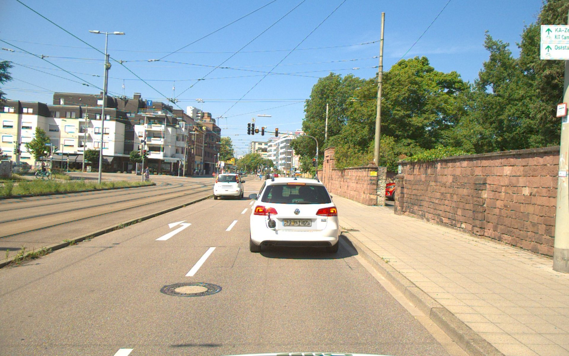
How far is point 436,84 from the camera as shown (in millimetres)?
52622

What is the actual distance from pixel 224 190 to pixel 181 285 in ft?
73.9

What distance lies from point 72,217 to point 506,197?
40.7 feet

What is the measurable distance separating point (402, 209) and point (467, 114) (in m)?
31.0

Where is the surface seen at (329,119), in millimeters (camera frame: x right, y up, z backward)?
(4907, 6536, -58630)

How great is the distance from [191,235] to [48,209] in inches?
321

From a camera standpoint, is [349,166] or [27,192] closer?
[27,192]

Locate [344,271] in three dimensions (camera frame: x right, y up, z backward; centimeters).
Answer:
(89, -147, -766)

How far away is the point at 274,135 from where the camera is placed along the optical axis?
158ft

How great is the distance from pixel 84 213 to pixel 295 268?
432 inches

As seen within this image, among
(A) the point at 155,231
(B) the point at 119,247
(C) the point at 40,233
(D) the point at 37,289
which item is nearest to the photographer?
(D) the point at 37,289

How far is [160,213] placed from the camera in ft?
59.6

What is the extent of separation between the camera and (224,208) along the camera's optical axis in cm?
2140

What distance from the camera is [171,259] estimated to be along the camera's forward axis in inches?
339

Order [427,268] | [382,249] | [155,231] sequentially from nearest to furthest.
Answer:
1. [427,268]
2. [382,249]
3. [155,231]

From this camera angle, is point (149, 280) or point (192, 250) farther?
point (192, 250)

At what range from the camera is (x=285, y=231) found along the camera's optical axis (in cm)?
834

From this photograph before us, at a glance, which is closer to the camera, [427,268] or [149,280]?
[149,280]

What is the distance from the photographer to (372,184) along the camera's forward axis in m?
24.3

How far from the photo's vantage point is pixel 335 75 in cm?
6287

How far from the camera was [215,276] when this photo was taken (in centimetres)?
725

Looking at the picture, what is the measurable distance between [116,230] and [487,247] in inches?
366

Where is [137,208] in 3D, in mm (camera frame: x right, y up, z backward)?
(-6140, -1275, -19321)
